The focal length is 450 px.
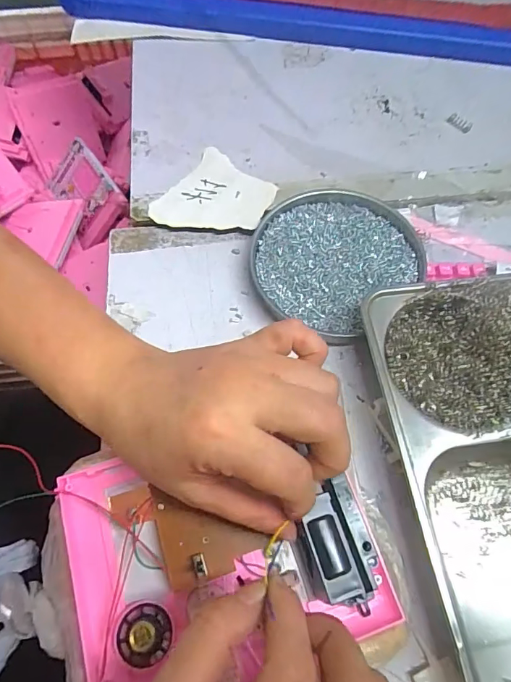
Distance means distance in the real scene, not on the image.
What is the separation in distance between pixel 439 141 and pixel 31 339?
1.326ft

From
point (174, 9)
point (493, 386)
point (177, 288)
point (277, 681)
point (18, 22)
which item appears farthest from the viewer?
point (18, 22)

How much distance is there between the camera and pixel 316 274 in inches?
14.56

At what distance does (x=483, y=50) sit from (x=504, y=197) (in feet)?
0.66

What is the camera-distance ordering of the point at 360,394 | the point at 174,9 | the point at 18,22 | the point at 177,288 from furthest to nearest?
the point at 18,22 → the point at 174,9 → the point at 177,288 → the point at 360,394

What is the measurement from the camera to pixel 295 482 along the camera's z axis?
0.19 m

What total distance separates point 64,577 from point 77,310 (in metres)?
0.15

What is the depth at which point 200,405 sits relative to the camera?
7.61 inches

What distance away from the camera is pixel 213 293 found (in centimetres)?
36.9

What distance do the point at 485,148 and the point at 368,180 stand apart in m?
0.12

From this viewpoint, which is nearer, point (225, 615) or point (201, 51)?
point (225, 615)

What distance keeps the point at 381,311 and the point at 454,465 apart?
0.374 feet

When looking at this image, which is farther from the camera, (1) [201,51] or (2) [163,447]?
(1) [201,51]

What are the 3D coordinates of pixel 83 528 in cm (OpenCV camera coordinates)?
(-9.8, 10.7, 25.5)

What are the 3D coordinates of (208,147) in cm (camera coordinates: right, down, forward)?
(-4.5, -18.4, 42.6)

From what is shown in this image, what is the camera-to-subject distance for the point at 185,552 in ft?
0.82

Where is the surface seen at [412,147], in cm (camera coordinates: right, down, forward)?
(15.1, -18.7, 43.1)

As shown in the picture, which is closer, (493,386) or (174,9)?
(493,386)

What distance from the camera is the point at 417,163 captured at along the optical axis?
16.51 inches

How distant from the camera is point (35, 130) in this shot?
79.7 cm

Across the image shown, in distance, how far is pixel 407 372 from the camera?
0.30 metres

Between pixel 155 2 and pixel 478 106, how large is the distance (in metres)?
0.37

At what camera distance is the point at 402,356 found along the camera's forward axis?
30.6 cm
